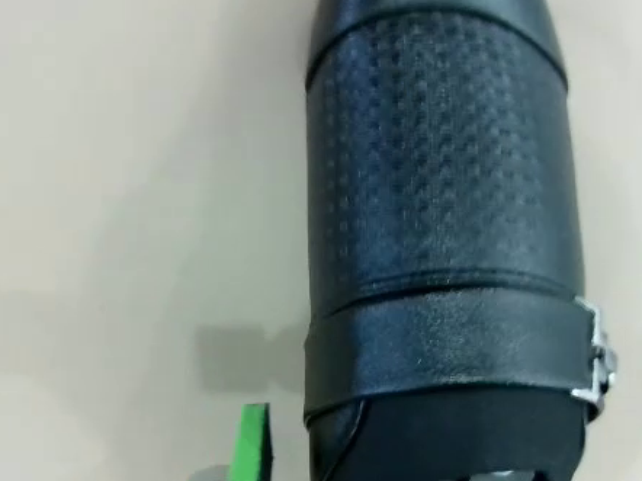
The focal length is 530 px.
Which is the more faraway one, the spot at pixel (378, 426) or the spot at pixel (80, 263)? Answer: The spot at pixel (80, 263)
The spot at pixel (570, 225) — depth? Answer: 12.2 centimetres
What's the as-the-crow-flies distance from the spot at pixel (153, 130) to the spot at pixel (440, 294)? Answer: 11.7 centimetres
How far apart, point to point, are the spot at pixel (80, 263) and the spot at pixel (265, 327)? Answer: 7.3 centimetres
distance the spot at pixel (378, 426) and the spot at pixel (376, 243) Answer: 4.0 centimetres
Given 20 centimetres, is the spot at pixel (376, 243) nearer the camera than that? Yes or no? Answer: Yes
